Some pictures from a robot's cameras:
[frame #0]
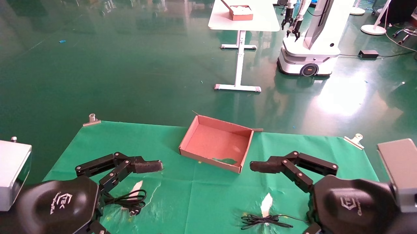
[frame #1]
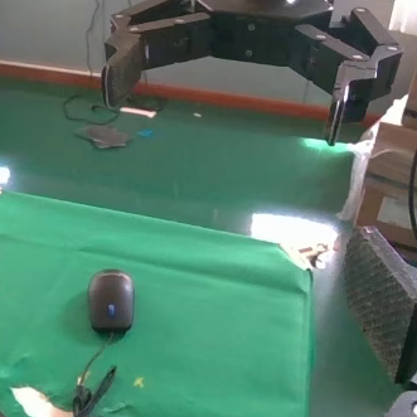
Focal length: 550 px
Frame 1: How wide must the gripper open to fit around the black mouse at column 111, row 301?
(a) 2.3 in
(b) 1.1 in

(a)

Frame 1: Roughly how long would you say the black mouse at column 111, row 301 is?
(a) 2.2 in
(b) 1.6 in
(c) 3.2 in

(c)

